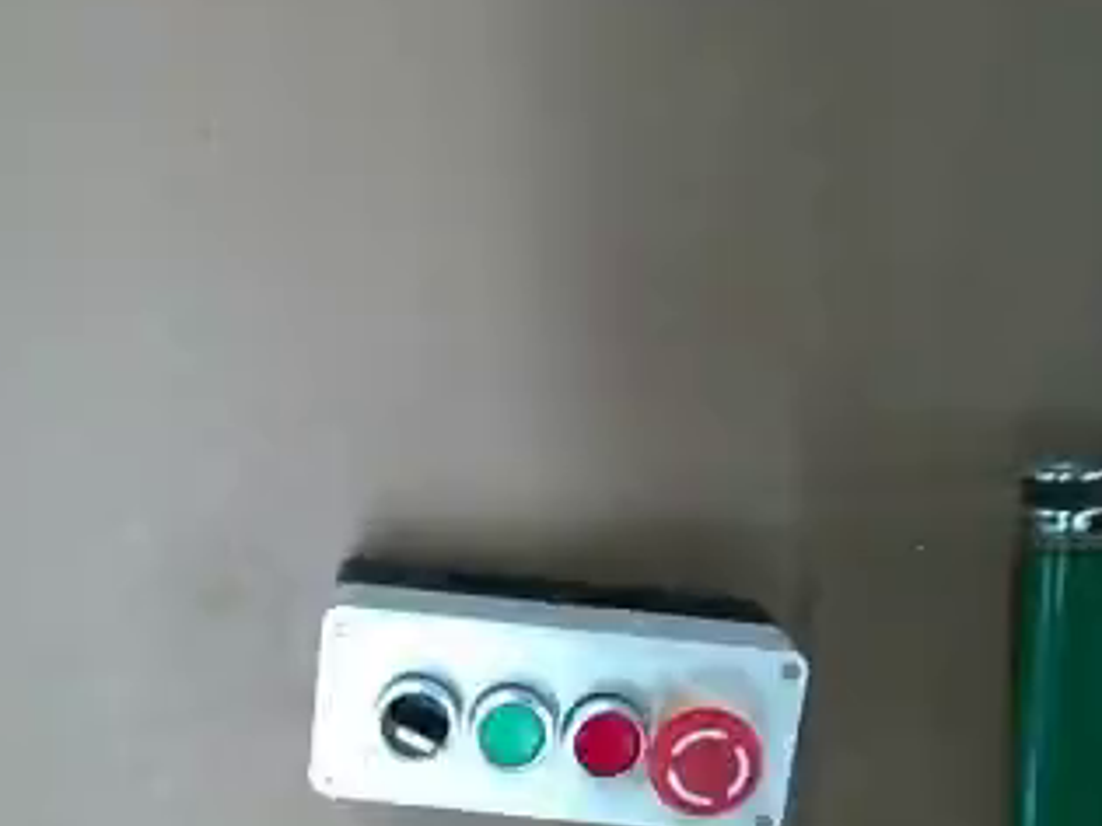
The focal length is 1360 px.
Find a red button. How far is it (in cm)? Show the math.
Location: (704, 764)
Endpoints: (648, 761), (760, 761)
Size in the image = 760 − 648 = 112 px
Actual size ≈ 3.8 cm
Distance from the camera = focal length × actual size ÷ size in the image = 1360 × 3.8 ÷ 112 = 46.1 cm
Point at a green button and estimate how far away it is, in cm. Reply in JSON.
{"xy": [509, 736], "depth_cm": 46.8}
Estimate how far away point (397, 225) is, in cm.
50.5
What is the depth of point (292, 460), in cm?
52.5
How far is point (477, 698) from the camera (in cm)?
47.4
